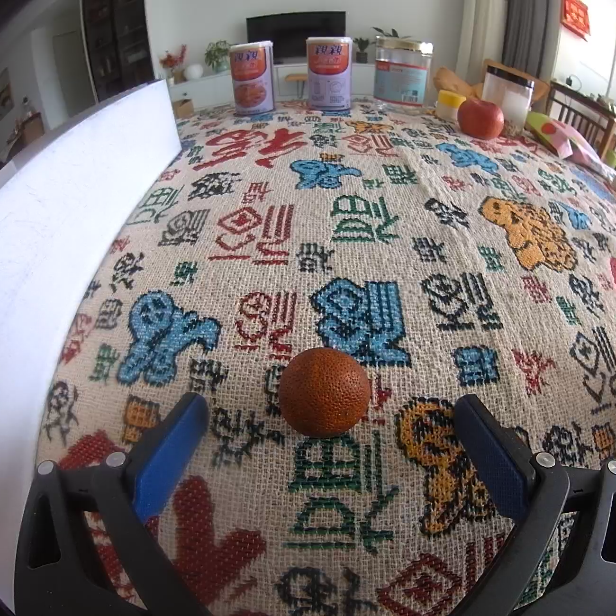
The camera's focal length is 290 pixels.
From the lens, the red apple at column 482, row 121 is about 11.5 in away.
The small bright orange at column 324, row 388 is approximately 1.2 in in width.
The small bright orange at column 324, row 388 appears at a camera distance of 3.5 in.
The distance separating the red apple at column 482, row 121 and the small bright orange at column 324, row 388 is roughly 16.0 in.
